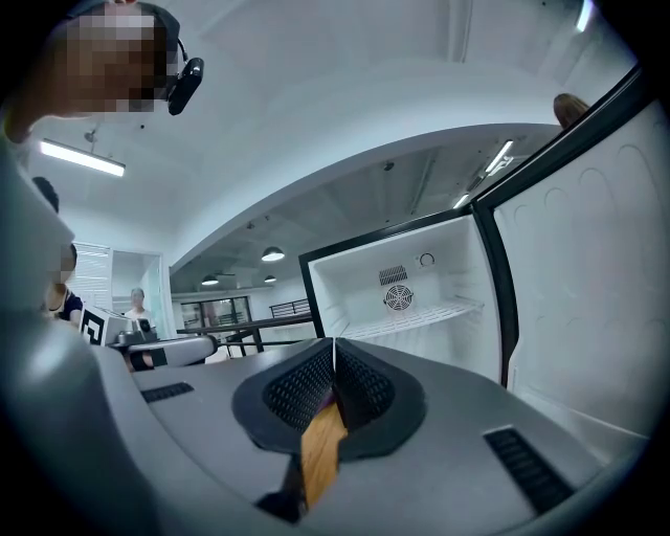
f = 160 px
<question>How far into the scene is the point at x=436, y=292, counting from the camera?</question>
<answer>0.458 m</answer>
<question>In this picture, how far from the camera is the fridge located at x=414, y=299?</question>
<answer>0.471 m</answer>
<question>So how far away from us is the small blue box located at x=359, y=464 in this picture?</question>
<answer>not in this picture</answer>
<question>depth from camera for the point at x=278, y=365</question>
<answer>0.069 m</answer>
